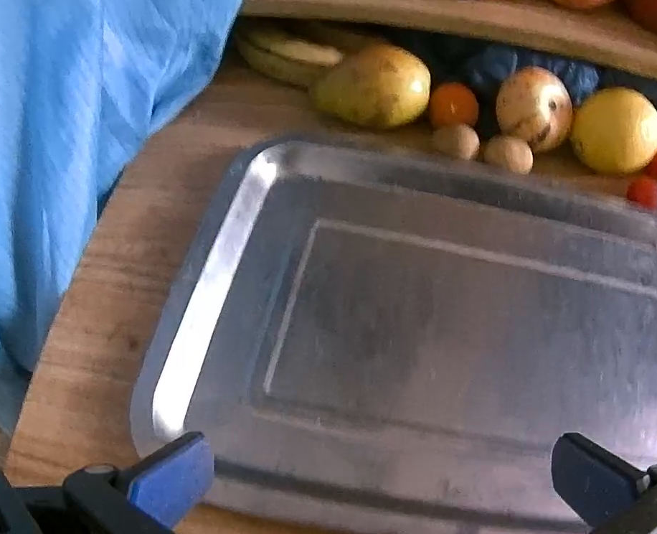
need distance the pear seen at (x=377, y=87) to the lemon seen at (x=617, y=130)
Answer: 14.7 cm
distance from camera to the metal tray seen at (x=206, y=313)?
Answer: 25.0 cm
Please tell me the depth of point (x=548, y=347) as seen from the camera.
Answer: 24.5 cm
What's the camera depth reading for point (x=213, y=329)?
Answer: 25.2 cm
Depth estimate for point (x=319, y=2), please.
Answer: 31.2 cm
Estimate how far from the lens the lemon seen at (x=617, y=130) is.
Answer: 28.1 cm
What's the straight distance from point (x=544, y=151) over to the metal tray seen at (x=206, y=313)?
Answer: 21.8 cm
